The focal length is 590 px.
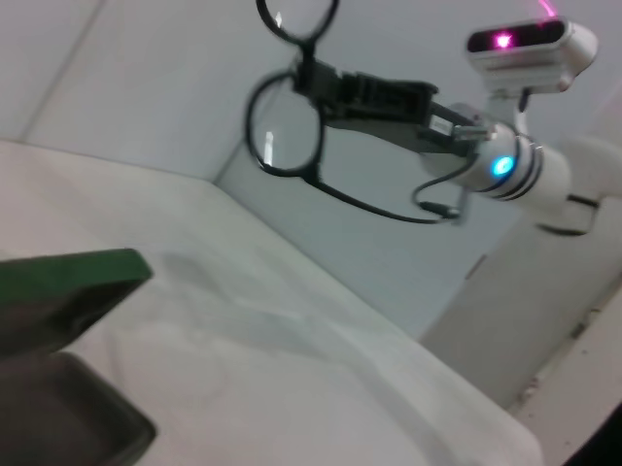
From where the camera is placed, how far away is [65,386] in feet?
0.89

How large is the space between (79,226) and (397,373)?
14.44 inches

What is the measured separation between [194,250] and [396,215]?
327 millimetres

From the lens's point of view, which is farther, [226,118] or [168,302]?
[226,118]

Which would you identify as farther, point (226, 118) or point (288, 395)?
point (226, 118)

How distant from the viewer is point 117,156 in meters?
0.66

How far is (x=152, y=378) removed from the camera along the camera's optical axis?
0.35 meters

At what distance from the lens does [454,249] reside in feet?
2.59

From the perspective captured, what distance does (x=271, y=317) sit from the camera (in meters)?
0.56

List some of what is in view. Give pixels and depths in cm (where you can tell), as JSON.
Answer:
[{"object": "case lid", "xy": [73, 277], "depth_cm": 21.7}, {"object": "glasses", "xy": [284, 131]}, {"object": "blue light", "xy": [505, 170]}]

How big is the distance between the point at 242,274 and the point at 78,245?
0.670 ft

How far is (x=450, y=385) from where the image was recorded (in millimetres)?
727

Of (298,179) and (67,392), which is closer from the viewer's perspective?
(67,392)

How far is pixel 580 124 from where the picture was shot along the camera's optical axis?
73.8 cm

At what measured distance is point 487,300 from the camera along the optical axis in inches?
63.64

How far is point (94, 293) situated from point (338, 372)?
0.34 meters

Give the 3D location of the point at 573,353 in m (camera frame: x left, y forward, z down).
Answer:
(-0.761, 1.692, 0.335)

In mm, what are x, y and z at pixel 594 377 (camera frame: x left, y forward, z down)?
(-794, 1641, 389)
